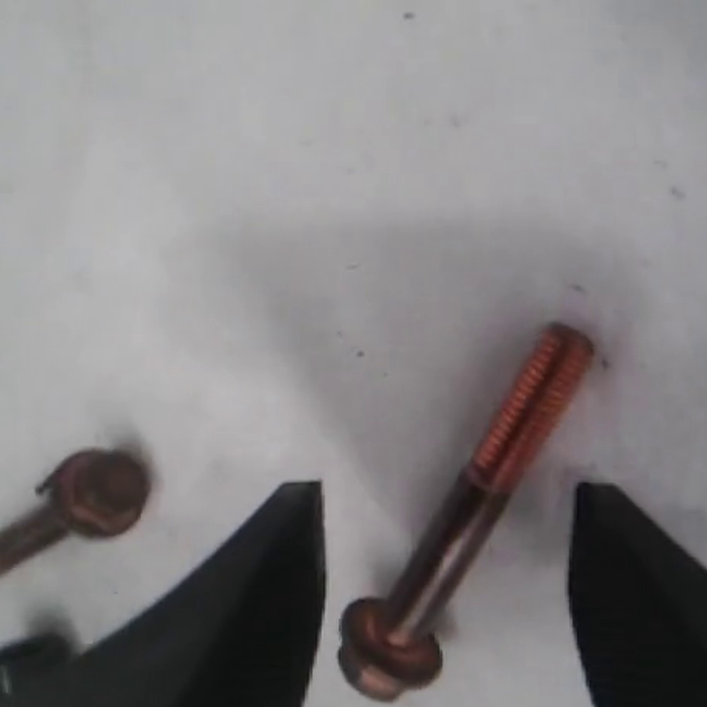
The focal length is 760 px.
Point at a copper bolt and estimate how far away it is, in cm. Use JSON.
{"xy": [389, 653], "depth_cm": 12.6}
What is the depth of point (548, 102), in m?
0.112
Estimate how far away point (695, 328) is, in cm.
11.0
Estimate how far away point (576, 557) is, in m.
0.114
